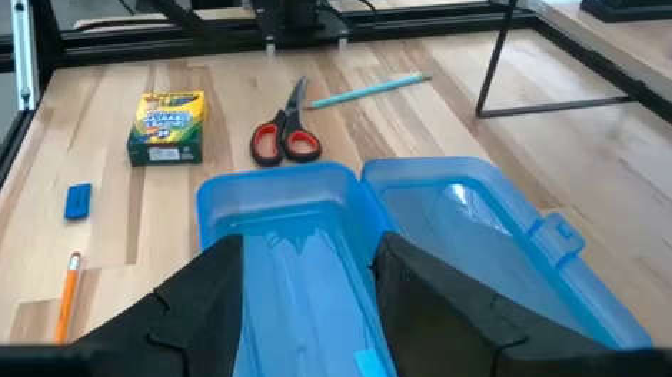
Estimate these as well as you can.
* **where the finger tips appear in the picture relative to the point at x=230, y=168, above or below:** below
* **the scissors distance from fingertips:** 39.6 cm
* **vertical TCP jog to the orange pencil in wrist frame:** 16.6 cm down
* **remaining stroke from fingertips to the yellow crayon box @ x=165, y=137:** 35.3 cm
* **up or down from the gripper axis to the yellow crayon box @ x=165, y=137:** down
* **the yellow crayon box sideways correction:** 11.6 cm left
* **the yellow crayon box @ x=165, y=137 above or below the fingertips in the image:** above
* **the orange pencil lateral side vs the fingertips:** left
